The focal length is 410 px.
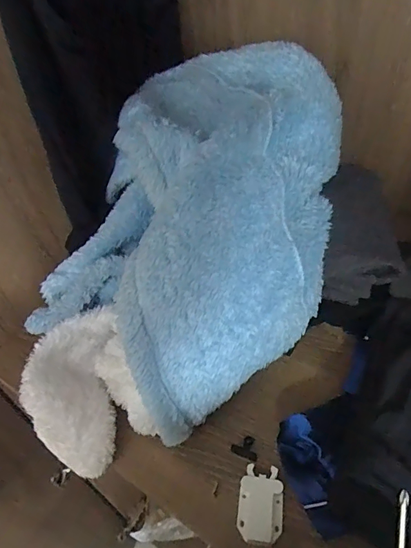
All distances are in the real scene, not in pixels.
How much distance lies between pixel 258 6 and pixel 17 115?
1.239ft

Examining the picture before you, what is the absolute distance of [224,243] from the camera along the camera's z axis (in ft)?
1.162

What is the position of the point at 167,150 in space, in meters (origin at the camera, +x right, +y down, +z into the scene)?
(-0.039, -0.126, 0.414)

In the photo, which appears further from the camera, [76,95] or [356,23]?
[356,23]

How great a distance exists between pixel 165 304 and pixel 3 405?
0.371 meters

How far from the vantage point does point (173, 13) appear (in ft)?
1.764

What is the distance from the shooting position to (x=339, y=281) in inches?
18.33

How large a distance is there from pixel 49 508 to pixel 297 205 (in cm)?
74.3

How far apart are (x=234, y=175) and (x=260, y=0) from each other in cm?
36.6

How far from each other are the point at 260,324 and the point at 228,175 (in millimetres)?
142

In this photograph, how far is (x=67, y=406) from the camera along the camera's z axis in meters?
0.425

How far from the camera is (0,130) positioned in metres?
0.468

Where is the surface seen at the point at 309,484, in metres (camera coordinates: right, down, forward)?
(0.105, 0.211, 0.407)

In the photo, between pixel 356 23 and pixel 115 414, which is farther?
pixel 356 23

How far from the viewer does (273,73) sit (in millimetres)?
467

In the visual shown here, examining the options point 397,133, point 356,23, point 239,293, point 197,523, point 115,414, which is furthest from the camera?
point 397,133

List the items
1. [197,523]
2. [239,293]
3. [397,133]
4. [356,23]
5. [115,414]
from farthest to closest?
[397,133]
[356,23]
[115,414]
[197,523]
[239,293]

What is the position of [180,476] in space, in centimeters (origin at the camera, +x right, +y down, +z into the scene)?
(-2.7, 21.3, 42.8)

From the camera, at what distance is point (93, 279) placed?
473 millimetres

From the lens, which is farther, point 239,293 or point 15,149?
point 15,149

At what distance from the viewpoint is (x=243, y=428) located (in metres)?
0.456

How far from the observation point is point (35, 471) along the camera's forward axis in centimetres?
69.7

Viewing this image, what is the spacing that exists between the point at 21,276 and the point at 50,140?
20.8cm
